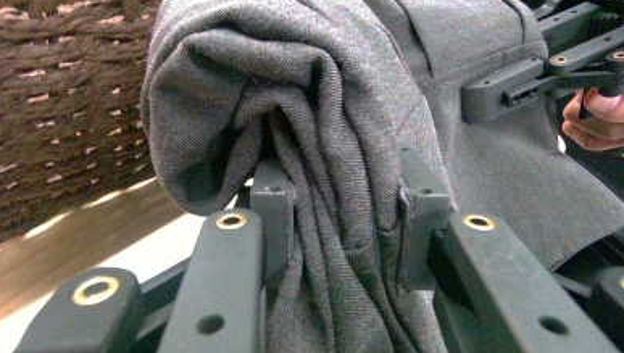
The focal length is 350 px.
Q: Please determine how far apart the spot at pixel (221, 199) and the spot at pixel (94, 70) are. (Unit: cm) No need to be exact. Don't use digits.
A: Nine centimetres.
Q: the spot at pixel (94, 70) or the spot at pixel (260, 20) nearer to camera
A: The spot at pixel (260, 20).
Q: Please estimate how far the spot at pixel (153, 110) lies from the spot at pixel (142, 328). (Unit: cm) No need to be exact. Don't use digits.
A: Five centimetres.
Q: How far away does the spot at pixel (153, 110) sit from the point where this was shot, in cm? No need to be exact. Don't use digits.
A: Nine centimetres.
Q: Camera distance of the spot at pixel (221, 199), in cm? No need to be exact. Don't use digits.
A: Ten centimetres.
